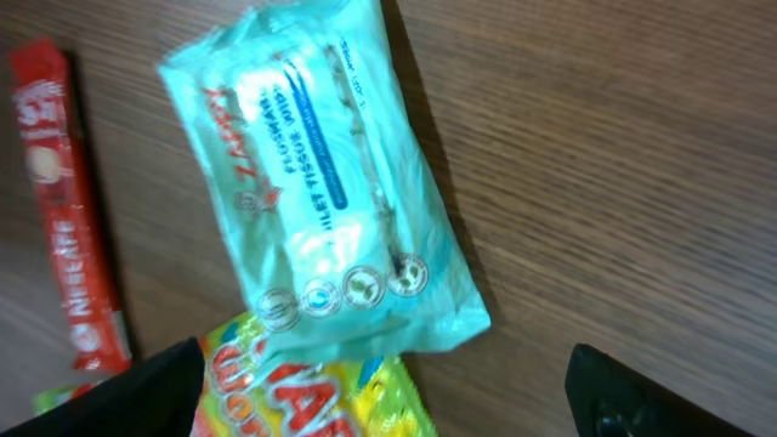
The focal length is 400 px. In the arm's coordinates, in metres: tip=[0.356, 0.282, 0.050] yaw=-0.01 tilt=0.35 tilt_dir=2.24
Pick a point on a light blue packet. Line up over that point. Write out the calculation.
Light blue packet: at (359, 291)
Where the gripper would land: (410, 305)
Error right in the image ≈ -0.017 m
Error up in the image ≈ 0.004 m
Image right, in the arm's axes = (cos(yaw), sin(yaw)) = (cos(-0.01), sin(-0.01)) = (1.000, -0.010)
Image up, in the arm's axes = (-sin(yaw), cos(yaw)) = (0.010, 1.000)
Move = error right × image right + error up × image up = -0.017 × (1.000, -0.010) + 0.004 × (0.010, 1.000) = (-0.017, 0.004) m
Goal = tip + move = (0.356, 0.282) + (-0.017, 0.004) = (0.339, 0.286) m
Length of the move = √((-0.017)² + 0.004²) = 0.017 m
Lined up before the move (within 0.02 m)? 0.017 < 0.02, so yes
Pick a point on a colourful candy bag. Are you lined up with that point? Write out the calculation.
Colourful candy bag: at (341, 399)
Where the gripper would land: (410, 305)
Error right in the image ≈ -0.029 m
Error up in the image ≈ -0.045 m
Image right, in the arm's axes = (cos(yaw), sin(yaw)) = (cos(-0.01), sin(-0.01)) = (1.000, -0.010)
Image up, in the arm's axes = (-sin(yaw), cos(yaw)) = (0.010, 1.000)
Move = error right × image right + error up × image up = -0.029 × (1.000, -0.010) + (-0.045) × (0.010, 1.000) = (-0.029, -0.045) m
Goal = tip + move = (0.356, 0.282) + (-0.029, -0.045) = (0.327, 0.237) m
Length of the move = √((-0.029)² + (-0.045)²) = 0.054 m
Lined up (within 0.02 m)? 0.054 ≥ 0.02, so no
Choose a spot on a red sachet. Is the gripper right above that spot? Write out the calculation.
Red sachet: at (44, 98)
Where the gripper would land: (410, 305)
Error right in the image ≈ -0.168 m
Error up in the image ≈ 0.073 m
Image right, in the arm's axes = (cos(yaw), sin(yaw)) = (cos(-0.01), sin(-0.01)) = (1.000, -0.010)
Image up, in the arm's axes = (-sin(yaw), cos(yaw)) = (0.010, 1.000)
Move = error right × image right + error up × image up = -0.168 × (1.000, -0.010) + 0.073 × (0.010, 1.000) = (-0.167, 0.075) m
Goal = tip + move = (0.356, 0.282) + (-0.167, 0.075) = (0.189, 0.357) m
Length of the move = √((-0.167)² + 0.075²) = 0.183 m
Lined up (within 0.02 m)? 0.183 ≥ 0.02, so no
